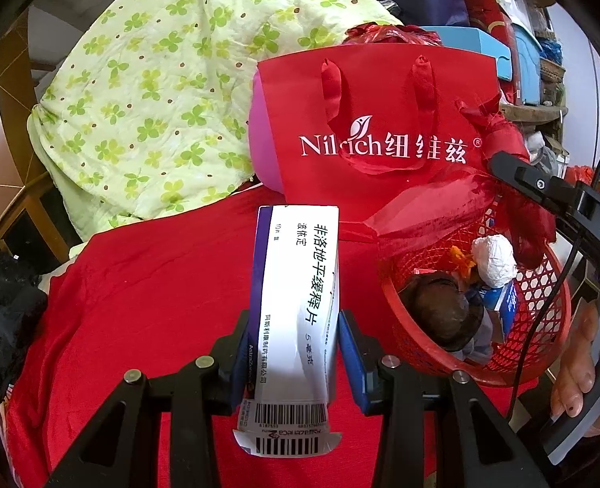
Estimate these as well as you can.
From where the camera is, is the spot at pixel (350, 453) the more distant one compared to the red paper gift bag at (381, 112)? No.
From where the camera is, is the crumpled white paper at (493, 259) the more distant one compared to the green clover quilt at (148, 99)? No.
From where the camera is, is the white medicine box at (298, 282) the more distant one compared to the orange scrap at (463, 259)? No.
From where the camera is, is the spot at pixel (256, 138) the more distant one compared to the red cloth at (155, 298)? Yes.
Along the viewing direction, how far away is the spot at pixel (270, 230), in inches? About 4.8 inches.
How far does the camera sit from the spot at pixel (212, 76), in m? About 0.721 meters.
